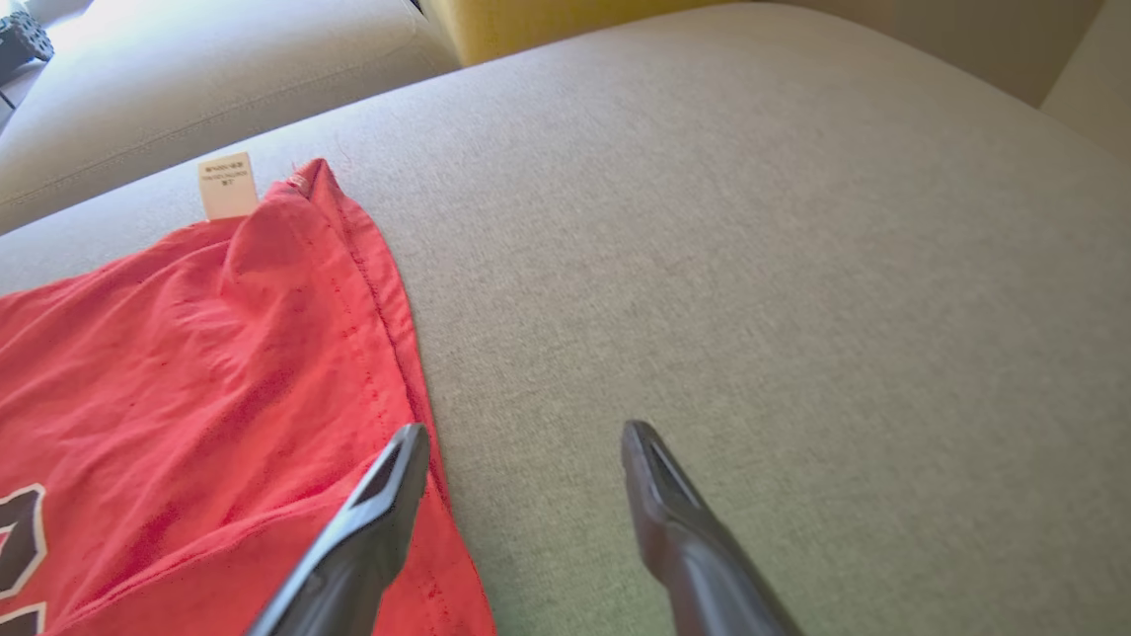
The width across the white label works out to 0.03 m.
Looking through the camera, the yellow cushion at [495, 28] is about 0.47 m away.
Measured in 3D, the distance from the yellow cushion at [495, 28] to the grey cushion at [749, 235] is 0.40 m.
